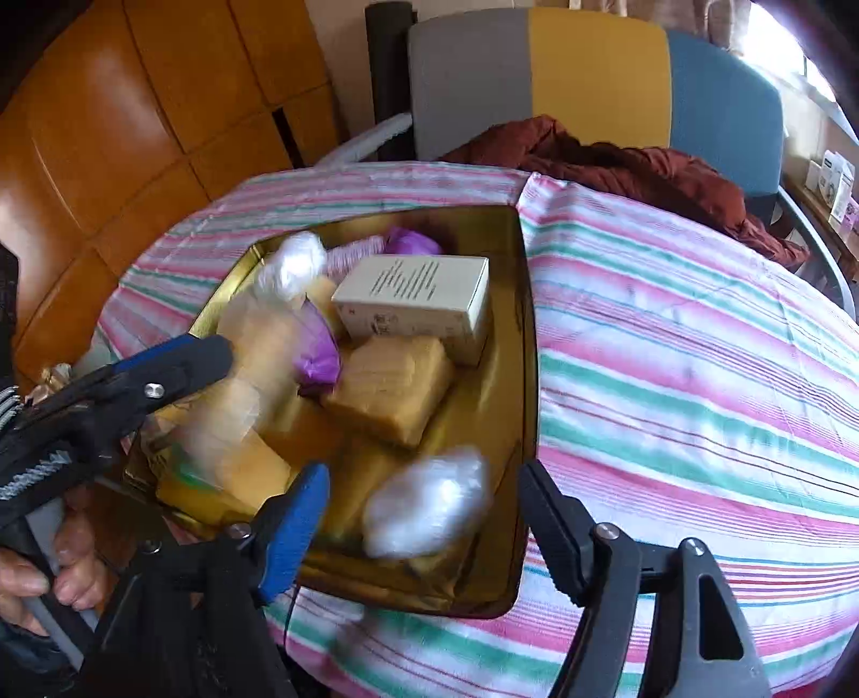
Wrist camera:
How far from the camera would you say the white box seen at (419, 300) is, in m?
0.191
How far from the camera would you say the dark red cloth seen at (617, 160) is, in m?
0.374
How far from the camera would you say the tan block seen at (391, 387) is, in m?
0.180
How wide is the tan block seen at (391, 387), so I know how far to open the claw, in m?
0.067
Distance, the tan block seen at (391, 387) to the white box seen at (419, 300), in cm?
5.4
